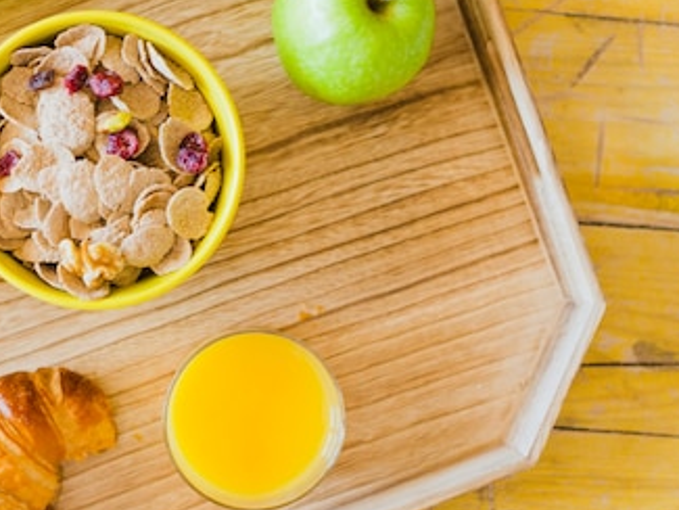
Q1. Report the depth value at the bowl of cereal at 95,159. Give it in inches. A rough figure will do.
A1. approx. 29 in

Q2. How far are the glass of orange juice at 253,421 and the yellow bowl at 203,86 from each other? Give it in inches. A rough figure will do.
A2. approx. 6 in

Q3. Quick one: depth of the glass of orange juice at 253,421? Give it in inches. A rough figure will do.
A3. approx. 31 in

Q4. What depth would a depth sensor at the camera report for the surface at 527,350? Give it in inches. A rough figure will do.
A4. approx. 31 in

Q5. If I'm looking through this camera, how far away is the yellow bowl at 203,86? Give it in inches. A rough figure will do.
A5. approx. 30 in

